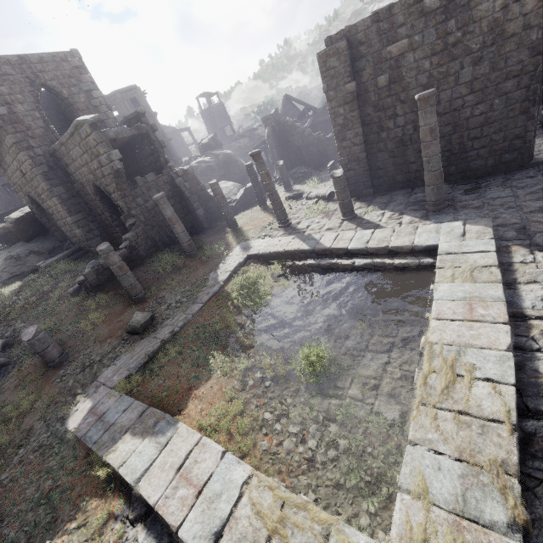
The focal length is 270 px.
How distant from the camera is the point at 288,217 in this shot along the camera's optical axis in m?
15.5

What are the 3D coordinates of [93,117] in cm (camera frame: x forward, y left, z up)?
(1140, 746, 647)

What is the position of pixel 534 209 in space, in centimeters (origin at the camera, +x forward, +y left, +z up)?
(804, -778, 185)

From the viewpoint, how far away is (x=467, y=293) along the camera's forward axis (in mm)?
5844

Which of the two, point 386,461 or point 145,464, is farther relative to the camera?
point 145,464

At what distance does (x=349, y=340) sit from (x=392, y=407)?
6.27 ft

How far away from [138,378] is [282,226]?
31.0 ft

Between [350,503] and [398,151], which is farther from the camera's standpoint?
[398,151]

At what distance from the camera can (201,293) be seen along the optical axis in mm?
10898

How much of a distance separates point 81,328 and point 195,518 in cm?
888

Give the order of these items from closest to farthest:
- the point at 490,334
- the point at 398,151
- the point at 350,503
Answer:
the point at 350,503 < the point at 490,334 < the point at 398,151

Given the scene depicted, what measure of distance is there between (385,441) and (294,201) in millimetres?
15350

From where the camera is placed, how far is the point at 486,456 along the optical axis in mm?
3529

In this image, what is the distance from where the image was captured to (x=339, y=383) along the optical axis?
586 cm

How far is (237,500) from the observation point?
13.6 feet

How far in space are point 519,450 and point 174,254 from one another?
1333cm

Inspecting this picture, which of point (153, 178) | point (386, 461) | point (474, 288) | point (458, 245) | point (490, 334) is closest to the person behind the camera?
point (386, 461)

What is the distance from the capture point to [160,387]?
745cm

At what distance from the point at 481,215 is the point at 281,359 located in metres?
7.91

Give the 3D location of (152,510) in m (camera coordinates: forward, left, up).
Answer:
(4.72, 2.07, -4.15)

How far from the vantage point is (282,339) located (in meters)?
7.69

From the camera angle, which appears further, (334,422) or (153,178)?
(153,178)

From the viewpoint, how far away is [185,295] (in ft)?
36.3
